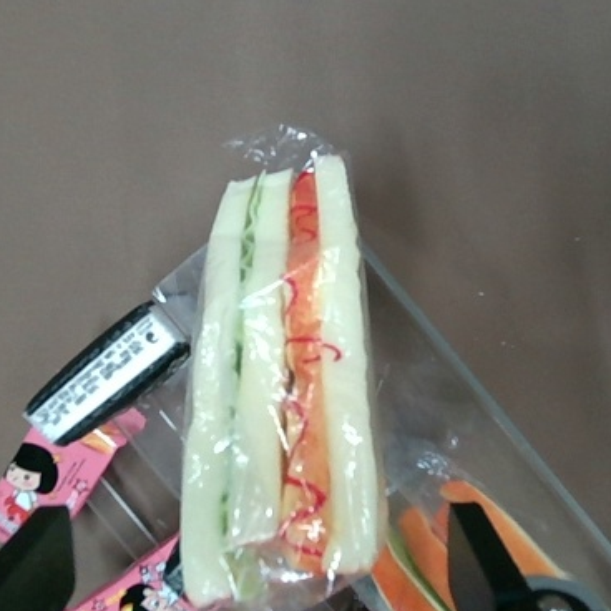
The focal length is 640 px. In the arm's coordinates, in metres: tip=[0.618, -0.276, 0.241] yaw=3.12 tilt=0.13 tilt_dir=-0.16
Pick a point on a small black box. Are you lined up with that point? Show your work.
Small black box: at (108, 372)
Going straight down, the gripper lands at: (267, 507)
Error right in the picture: about -0.089 m
Error up in the picture: about 0.006 m
Picture right, in the arm's axes = (cos(yaw), sin(yaw)) = (cos(3.12), sin(3.12)) = (-1.000, 0.022)
Picture up, in the arm's axes = (-sin(yaw), cos(yaw)) = (-0.022, -1.000)
Move = error right * picture right + error up * picture up = -0.089 * (-1.000, 0.022) + 0.006 * (-0.022, -1.000) = (0.089, -0.008) m
Target = tip + move = (0.618, -0.276) + (0.089, -0.008) = (0.707, -0.284) m
Distance to move = sqrt(0.089^2 + (-0.008)^2) = 0.089 m
Lined up (within 0.02 m)? 0.089 >= 0.02, so no
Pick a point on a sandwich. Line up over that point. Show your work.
Sandwich: at (283, 389)
Going straight down, the gripper lands at: (267, 507)
Error right in the picture: about 0.001 m
Error up in the picture: about 0.023 m
Picture right, in the arm's axes = (cos(yaw), sin(yaw)) = (cos(3.12), sin(3.12)) = (-1.000, 0.022)
Picture up, in the arm's axes = (-sin(yaw), cos(yaw)) = (-0.022, -1.000)
Move = error right * picture right + error up * picture up = 0.001 * (-1.000, 0.022) + 0.023 * (-0.022, -1.000) = (-0.002, -0.023) m
Target = tip + move = (0.618, -0.276) + (-0.002, -0.023) = (0.616, -0.299) m
Distance to move = sqrt((-0.002)^2 + (-0.023)^2) = 0.023 m
Lined up to begin with (within 0.02 m)? 0.023 >= 0.02, so no
